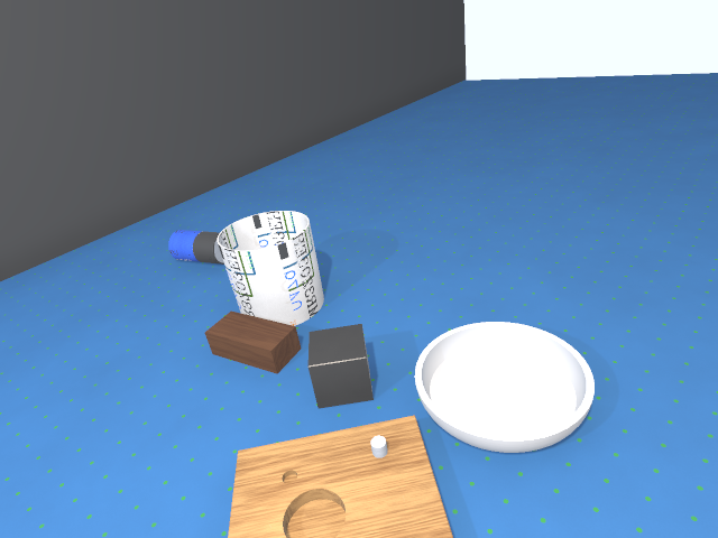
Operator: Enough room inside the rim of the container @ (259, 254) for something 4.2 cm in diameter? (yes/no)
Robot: yes
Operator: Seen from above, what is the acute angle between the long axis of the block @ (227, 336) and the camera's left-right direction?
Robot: approximately 29 deg
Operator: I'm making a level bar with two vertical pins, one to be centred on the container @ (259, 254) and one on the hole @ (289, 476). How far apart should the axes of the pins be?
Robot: approximately 18.8 cm
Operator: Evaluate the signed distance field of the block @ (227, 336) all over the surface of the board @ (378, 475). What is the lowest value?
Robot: approximately 7.3 cm
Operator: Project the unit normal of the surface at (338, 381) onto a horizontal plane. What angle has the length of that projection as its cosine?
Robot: approximately 0 deg
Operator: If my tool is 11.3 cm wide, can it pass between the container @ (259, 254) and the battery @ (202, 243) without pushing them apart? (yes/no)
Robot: no
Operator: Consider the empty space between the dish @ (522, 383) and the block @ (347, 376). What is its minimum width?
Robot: approximately 2.7 cm
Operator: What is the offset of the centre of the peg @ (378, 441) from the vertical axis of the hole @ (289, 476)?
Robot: approximately 4.9 cm
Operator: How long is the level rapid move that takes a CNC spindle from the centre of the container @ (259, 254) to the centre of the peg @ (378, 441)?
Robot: approximately 19.2 cm
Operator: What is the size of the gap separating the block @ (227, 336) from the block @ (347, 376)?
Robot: approximately 2.7 cm
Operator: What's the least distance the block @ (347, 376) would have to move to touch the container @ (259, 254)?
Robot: approximately 6.3 cm
